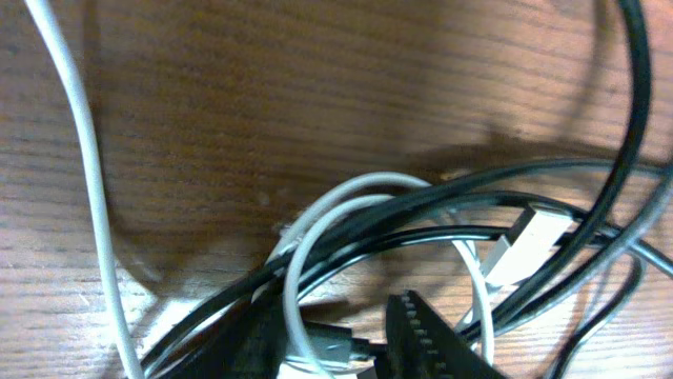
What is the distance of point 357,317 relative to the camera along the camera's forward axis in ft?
0.383

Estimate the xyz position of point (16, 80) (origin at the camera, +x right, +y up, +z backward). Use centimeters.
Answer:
(-6.5, 2.2, -6.9)

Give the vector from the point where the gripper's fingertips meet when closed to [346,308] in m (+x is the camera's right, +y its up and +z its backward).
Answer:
(0.003, -0.006, -0.019)

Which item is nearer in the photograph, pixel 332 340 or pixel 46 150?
pixel 46 150

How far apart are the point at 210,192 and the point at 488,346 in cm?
9.7

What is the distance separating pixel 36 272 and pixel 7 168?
2.6cm

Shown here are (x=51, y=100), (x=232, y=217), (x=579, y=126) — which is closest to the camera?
(x=51, y=100)

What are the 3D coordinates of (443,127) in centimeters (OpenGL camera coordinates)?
(3.1, 1.8, -10.1)

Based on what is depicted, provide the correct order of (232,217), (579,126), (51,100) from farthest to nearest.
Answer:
(579,126)
(232,217)
(51,100)

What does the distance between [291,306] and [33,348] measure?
0.224 feet

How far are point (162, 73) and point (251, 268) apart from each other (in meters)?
0.056

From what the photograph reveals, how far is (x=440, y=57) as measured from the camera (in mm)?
93

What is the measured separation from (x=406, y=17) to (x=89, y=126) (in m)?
0.079

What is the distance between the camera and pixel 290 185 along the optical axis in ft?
0.307

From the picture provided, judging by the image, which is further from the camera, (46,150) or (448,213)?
(448,213)

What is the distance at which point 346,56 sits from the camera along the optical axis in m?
0.086

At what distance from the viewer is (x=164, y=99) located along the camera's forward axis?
7.7 centimetres

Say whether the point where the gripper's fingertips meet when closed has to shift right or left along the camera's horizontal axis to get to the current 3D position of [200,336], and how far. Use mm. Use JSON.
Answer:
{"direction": "left", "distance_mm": 40}

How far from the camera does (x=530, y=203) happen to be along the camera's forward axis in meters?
0.105

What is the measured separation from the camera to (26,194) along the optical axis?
0.076 m

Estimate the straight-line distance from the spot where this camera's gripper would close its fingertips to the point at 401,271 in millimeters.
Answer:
31

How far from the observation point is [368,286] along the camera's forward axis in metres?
0.114

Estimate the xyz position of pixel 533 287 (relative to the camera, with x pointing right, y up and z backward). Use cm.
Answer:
(6.1, -3.1, -10.7)

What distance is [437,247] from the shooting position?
0.116m

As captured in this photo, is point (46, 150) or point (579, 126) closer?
point (46, 150)

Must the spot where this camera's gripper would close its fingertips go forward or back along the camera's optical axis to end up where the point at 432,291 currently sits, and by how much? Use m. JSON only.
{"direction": "forward", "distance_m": 0.028}

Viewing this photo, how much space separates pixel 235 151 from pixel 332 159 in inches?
1.02
